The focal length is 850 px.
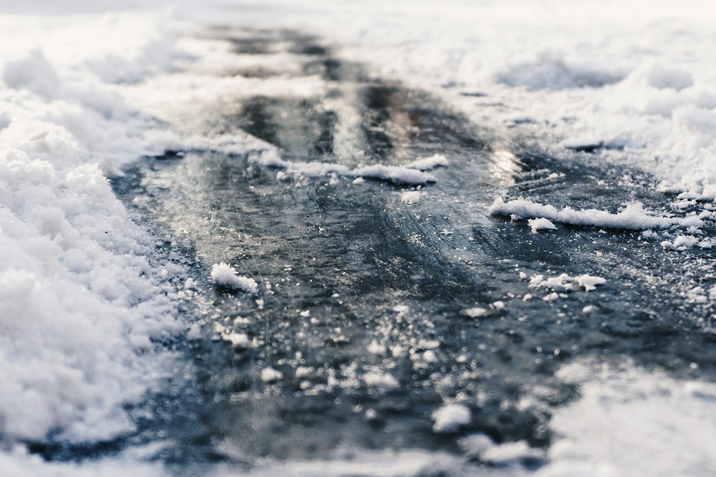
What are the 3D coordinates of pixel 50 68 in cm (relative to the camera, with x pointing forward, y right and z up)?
(395, -136, 76)

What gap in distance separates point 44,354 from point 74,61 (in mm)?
3590

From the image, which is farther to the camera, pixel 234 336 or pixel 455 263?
pixel 455 263

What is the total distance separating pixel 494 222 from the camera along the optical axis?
8.00 ft

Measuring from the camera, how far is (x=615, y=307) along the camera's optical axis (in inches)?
72.0

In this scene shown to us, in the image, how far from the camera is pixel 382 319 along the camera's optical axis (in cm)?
182

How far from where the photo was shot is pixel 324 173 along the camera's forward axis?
3027 millimetres

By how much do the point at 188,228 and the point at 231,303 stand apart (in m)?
0.58

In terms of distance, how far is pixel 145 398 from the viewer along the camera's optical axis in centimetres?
154

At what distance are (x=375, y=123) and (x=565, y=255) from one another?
1853 millimetres

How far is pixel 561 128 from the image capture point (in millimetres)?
3682

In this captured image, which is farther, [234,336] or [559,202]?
[559,202]

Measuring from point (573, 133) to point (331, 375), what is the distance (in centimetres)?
232

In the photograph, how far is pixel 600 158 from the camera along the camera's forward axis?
3161 millimetres

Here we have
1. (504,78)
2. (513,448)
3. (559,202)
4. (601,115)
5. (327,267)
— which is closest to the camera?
(513,448)

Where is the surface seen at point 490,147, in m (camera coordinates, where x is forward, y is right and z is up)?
(3.38, 0.53, 0.37)

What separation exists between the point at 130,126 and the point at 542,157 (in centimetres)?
178

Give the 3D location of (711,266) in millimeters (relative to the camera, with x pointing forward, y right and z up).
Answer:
(2049, 881, -72)

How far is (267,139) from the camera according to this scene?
3.58 meters

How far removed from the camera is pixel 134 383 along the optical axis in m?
1.59

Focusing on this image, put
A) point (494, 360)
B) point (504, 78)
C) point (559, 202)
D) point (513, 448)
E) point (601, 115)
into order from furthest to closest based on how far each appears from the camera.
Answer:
1. point (504, 78)
2. point (601, 115)
3. point (559, 202)
4. point (494, 360)
5. point (513, 448)

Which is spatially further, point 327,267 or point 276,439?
point 327,267

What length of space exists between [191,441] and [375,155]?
2010mm
